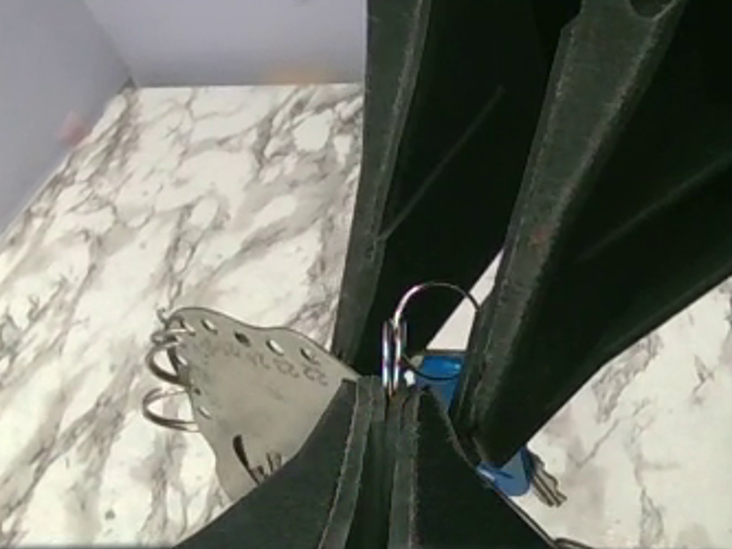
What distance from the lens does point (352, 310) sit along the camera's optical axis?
0.163m

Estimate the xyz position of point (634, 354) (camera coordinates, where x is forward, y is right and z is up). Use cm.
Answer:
(53.6, 17.1, -5.1)

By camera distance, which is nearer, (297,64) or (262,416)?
(262,416)

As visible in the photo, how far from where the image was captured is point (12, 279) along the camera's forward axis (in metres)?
0.792

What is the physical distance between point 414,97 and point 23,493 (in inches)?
21.82

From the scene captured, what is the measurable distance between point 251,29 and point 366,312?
0.766m

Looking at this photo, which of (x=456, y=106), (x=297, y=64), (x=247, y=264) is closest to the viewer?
(x=456, y=106)

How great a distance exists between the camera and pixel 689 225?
0.159 m

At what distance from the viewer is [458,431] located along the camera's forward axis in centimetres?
14.2

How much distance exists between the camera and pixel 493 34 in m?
0.165

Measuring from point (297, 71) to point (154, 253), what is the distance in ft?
0.869

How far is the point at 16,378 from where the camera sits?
69.9cm

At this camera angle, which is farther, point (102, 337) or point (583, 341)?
point (102, 337)

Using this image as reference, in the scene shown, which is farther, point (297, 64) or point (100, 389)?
point (297, 64)

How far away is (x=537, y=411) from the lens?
14.9 cm

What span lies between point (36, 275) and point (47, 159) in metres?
0.167

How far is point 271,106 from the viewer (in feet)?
2.798

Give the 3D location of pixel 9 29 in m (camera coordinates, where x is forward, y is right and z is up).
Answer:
(0.849, -0.338, 0.233)

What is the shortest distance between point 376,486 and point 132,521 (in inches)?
20.05

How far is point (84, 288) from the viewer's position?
749 millimetres

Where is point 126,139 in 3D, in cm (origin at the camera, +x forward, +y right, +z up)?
(89.5, -24.1, 13.6)

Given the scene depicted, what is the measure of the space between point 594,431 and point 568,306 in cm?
38.9

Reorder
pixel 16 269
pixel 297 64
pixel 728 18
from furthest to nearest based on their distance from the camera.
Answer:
pixel 297 64, pixel 16 269, pixel 728 18
